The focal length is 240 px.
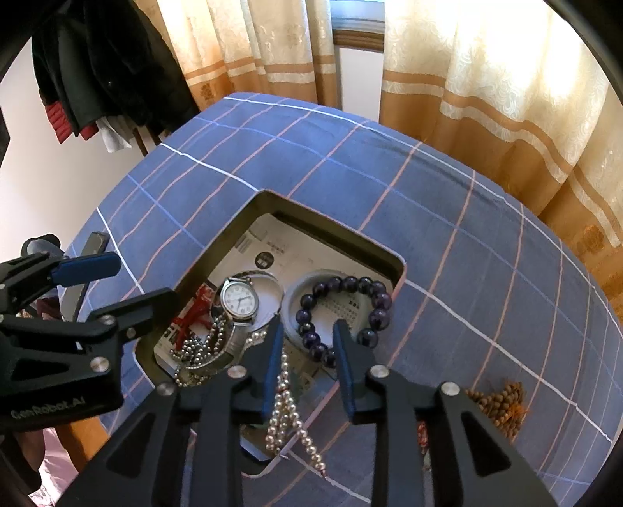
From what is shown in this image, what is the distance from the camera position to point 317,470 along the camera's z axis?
143mm

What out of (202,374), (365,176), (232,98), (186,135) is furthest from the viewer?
(232,98)

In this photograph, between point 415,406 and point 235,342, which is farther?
point 235,342

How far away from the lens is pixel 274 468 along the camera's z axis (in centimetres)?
14.7

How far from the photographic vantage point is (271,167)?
286 millimetres

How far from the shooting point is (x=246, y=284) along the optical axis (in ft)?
0.699

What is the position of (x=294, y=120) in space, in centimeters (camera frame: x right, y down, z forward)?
(-1.6, -23.2, 33.0)

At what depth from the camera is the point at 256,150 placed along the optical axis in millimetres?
307

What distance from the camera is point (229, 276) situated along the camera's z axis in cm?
22.4

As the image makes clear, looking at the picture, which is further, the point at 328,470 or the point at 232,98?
the point at 232,98

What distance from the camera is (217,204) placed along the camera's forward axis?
0.890 feet

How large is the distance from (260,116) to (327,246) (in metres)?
0.290

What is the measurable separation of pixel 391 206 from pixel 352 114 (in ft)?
0.645

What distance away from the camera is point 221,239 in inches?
8.07

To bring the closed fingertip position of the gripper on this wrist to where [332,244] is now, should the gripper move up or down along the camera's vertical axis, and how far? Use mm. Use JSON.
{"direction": "up", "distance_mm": 57}

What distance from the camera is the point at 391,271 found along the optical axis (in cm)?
18.8

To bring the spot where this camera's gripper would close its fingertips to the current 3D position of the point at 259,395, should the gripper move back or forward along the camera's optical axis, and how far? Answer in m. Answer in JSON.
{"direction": "back", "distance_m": 0.061}

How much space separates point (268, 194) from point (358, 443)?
234 mm

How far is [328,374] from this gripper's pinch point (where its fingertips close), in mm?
75

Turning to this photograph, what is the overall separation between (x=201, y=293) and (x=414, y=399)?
19.8cm

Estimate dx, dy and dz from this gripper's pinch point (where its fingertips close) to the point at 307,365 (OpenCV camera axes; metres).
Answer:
(0.001, 0.046, 0.056)

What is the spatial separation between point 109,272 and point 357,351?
0.172 metres

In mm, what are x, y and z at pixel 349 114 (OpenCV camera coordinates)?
(71, -242, 322)

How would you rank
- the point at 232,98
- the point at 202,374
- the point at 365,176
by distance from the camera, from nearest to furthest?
the point at 202,374
the point at 365,176
the point at 232,98

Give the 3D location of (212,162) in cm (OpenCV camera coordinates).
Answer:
(-13.8, -15.4, 31.2)

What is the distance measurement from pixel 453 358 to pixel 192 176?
0.391m
